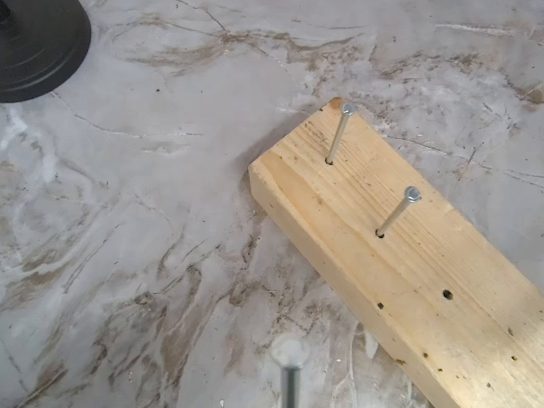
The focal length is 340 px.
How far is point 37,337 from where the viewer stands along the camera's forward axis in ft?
0.685

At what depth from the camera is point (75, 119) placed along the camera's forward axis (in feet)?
0.890

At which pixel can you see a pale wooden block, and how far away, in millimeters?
(429, 290), 183 millimeters

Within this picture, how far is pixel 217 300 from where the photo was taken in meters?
0.218

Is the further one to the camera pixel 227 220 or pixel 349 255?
pixel 227 220

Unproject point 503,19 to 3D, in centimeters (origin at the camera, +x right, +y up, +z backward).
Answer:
(20.0, 14.6, -31.5)

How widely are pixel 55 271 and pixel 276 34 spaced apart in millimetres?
239

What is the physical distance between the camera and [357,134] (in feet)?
0.727

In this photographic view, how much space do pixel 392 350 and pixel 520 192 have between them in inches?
5.95

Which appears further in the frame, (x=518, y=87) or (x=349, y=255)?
(x=518, y=87)

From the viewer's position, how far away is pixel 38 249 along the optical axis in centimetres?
23.1

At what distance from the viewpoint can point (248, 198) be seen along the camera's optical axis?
0.809ft

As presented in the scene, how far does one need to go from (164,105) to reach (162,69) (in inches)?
1.29

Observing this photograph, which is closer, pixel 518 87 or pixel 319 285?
pixel 319 285

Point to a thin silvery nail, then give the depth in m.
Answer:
(289, 392), 0.100 m

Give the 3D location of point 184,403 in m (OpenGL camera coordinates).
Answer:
(-0.052, -0.112, -0.194)

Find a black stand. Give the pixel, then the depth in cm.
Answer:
[12,41], 27.8 cm

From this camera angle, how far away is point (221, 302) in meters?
0.218

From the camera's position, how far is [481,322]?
17.6 centimetres

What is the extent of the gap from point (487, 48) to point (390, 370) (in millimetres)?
261
